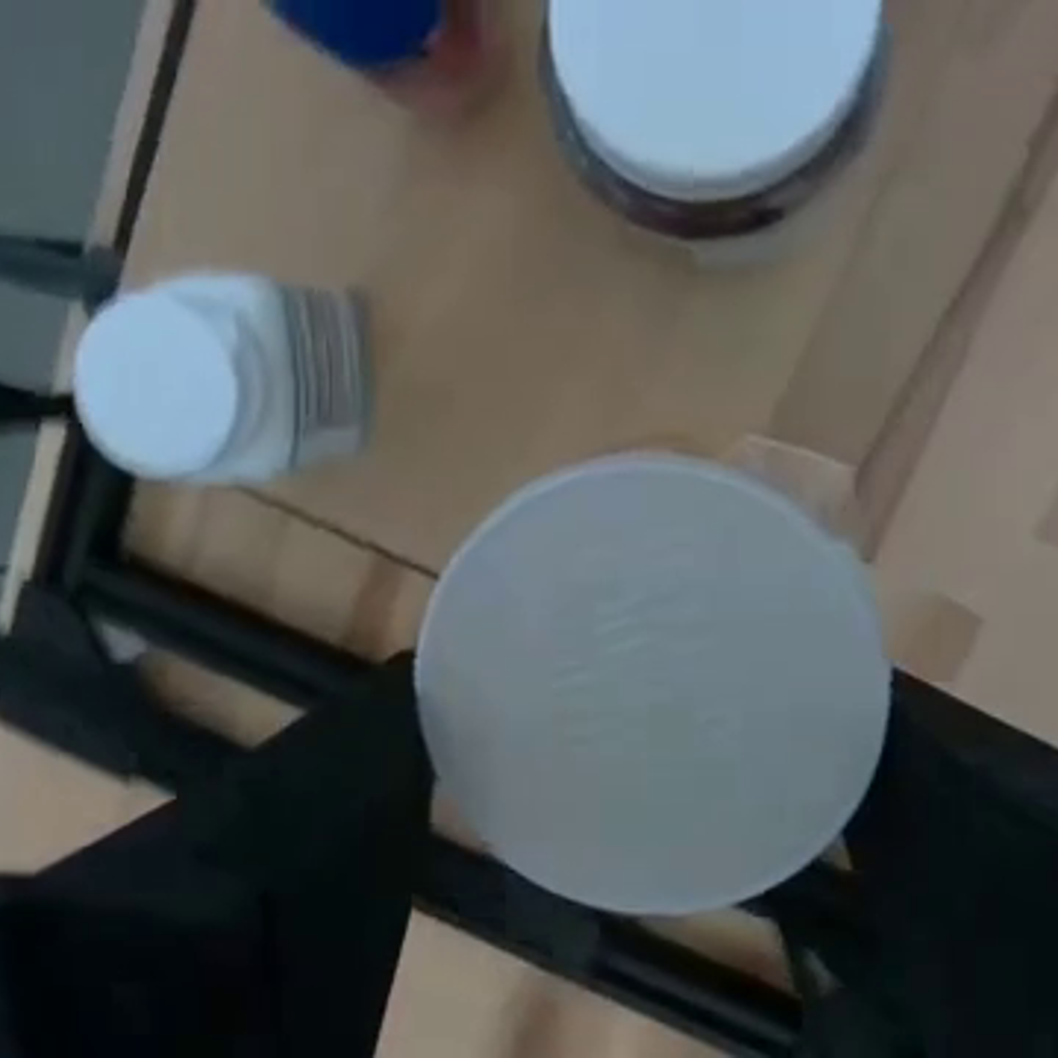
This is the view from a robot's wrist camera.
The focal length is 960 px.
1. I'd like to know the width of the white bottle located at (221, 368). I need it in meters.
Roughly 0.046 m
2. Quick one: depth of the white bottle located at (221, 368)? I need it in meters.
Roughly 0.201 m
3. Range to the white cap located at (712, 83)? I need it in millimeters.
Roughly 143 mm
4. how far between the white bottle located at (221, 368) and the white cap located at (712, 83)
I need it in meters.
Roughly 0.115 m
